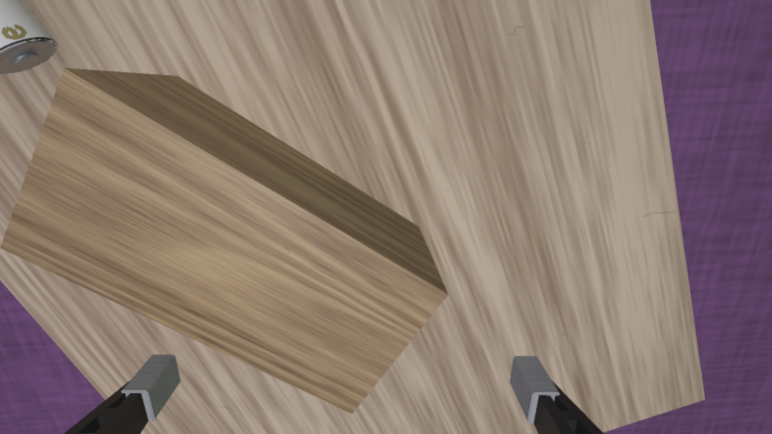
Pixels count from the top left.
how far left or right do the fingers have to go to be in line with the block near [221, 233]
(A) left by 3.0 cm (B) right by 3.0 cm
A
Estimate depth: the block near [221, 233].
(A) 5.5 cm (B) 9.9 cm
B
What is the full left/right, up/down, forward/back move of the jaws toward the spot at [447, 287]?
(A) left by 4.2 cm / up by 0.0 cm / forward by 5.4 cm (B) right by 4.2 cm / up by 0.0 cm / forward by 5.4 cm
B
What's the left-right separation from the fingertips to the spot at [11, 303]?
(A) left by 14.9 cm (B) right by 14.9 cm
A
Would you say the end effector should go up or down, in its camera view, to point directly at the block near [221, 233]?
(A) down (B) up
B
